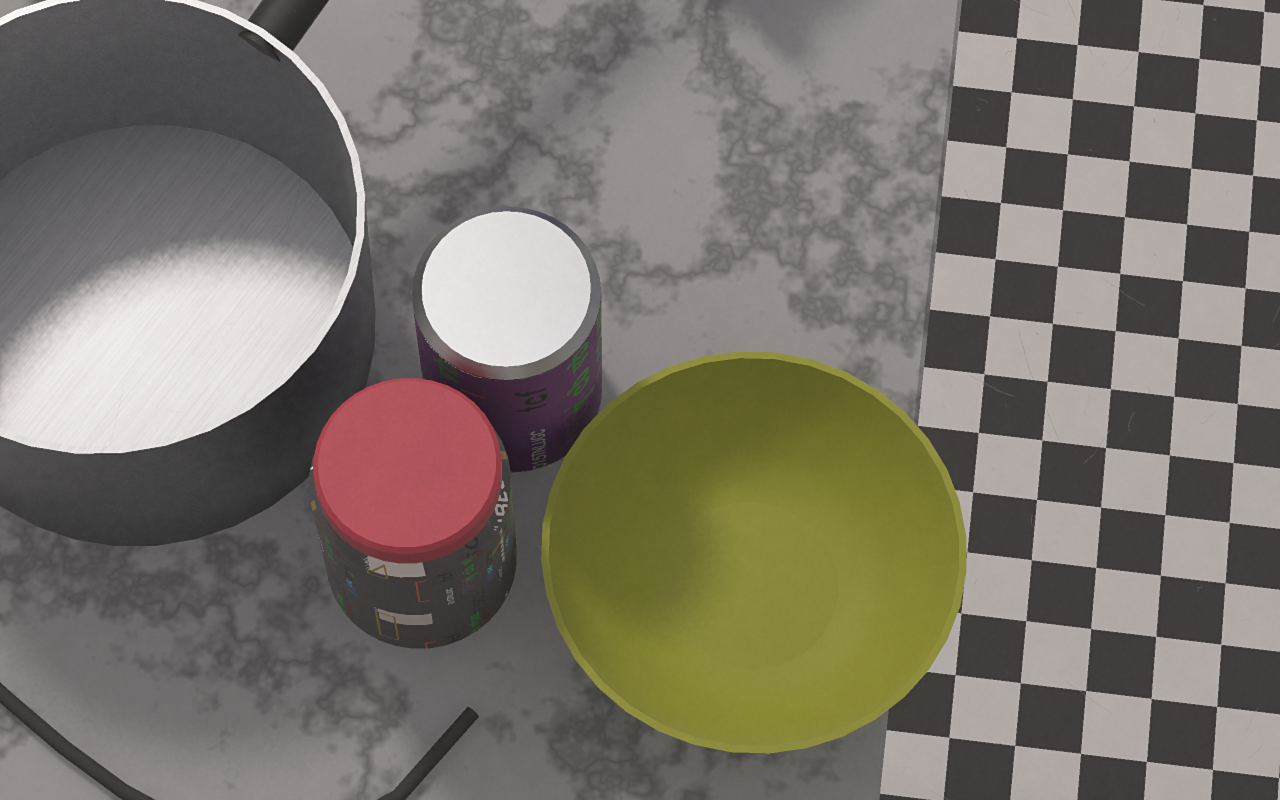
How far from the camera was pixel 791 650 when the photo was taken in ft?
4.779

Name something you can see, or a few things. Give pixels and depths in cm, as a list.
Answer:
- jar (414, 513): 135.9 cm

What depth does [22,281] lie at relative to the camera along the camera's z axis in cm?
151.5

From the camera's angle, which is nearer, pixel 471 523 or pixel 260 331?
pixel 471 523

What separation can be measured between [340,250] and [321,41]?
102 mm

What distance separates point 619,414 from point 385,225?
0.151m

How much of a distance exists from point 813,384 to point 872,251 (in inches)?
3.64

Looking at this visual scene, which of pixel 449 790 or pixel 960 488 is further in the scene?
pixel 960 488

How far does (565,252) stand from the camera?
4.611ft

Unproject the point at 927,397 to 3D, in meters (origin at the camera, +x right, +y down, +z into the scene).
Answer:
(0.192, -0.002, 2.399)

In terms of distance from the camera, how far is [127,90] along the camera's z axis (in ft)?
4.965

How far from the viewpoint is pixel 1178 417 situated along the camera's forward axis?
7.856 ft

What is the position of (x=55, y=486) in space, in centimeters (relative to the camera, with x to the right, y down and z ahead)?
(-23.0, 3.4, 141.2)

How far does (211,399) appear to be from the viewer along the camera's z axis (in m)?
1.496

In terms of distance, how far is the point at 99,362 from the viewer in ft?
4.926

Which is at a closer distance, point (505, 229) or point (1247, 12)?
point (505, 229)

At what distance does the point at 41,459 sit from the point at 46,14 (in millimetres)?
189

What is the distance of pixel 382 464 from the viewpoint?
4.483ft
